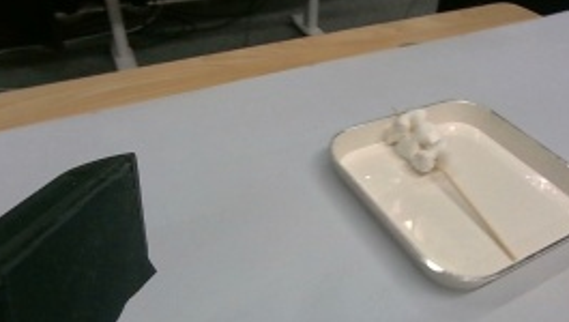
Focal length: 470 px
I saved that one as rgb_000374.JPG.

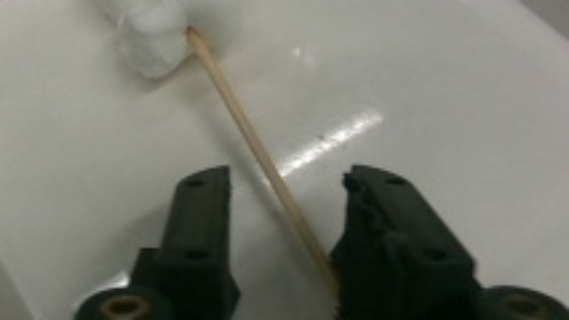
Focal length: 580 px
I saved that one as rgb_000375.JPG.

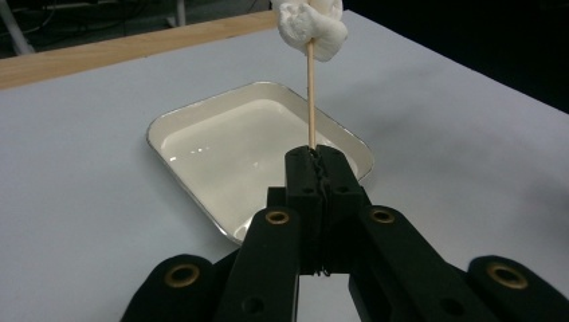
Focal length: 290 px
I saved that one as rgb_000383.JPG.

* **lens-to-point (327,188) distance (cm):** 8.3
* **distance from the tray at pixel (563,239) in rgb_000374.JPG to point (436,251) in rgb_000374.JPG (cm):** 7.6
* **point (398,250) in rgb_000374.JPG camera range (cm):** 27.9
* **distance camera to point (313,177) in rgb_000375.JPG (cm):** 12.5
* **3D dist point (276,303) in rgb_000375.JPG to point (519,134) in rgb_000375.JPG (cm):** 6.6
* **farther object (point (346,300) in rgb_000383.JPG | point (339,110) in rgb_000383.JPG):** point (339,110) in rgb_000383.JPG
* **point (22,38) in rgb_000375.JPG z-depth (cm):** 13.8
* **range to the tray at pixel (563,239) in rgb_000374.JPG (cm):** 26.4
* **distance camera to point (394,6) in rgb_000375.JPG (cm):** 15.0
